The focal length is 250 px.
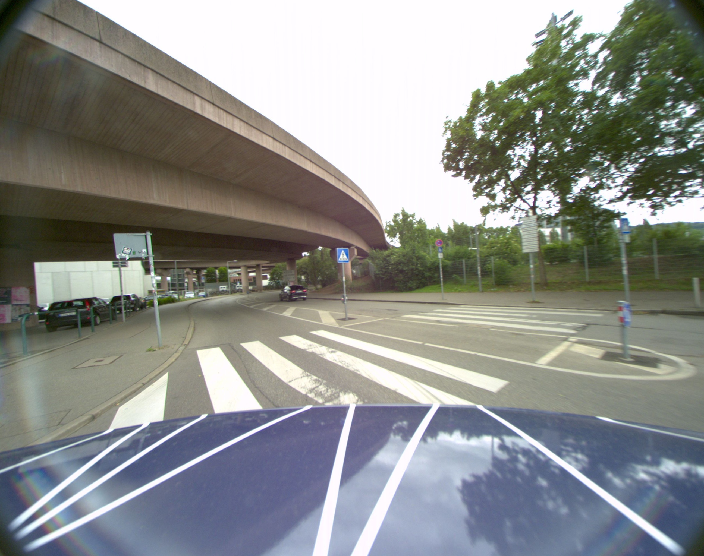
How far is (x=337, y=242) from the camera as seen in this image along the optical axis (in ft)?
97.6

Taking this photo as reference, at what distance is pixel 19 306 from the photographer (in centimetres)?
1421

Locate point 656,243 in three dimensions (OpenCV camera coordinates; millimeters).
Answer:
(18892, -2311, 15428)

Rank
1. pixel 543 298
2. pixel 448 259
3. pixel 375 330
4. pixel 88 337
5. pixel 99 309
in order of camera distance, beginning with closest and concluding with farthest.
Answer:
pixel 375 330 < pixel 88 337 < pixel 99 309 < pixel 543 298 < pixel 448 259

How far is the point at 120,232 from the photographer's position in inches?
719

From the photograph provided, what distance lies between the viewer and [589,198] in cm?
1531

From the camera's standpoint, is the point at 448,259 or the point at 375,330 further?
the point at 448,259

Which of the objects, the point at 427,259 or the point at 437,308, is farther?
the point at 427,259

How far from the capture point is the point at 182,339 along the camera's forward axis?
26.0 ft

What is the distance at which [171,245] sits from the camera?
70.0 feet

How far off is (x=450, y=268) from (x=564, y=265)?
310 inches

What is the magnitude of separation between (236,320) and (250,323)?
77.3 inches

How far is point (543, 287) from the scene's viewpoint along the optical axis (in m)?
15.3

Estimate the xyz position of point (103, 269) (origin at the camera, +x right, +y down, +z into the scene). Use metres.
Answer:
(-59.88, -2.67, 59.23)

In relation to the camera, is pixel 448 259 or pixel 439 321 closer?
pixel 439 321

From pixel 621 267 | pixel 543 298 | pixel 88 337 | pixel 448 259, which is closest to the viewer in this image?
pixel 88 337

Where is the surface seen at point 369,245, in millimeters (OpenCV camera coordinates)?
(3602, -8090, 56096)

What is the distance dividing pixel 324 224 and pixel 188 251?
13.7 m

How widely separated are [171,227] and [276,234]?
23.9ft

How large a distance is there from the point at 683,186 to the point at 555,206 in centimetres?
467

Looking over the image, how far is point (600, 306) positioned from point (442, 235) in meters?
62.3

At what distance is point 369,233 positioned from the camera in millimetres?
39009

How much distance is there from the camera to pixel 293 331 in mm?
9018
